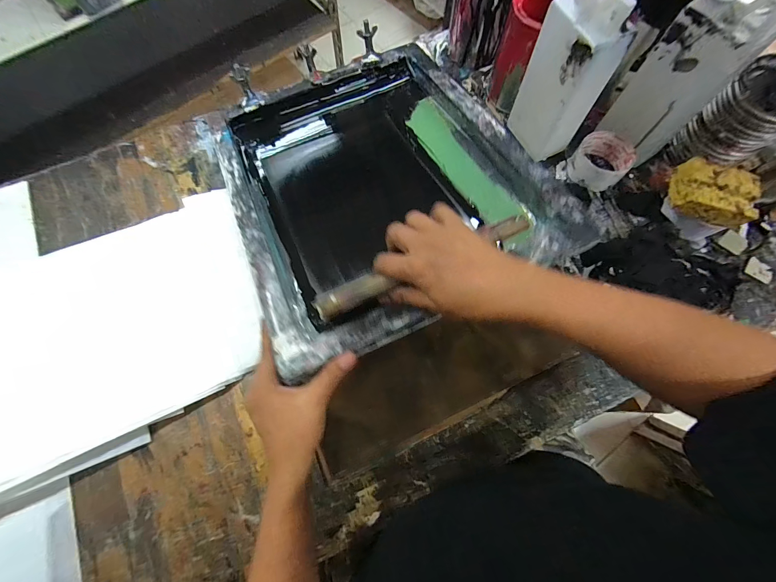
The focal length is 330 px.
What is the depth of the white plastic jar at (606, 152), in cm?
52.1
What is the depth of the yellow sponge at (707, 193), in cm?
44.7
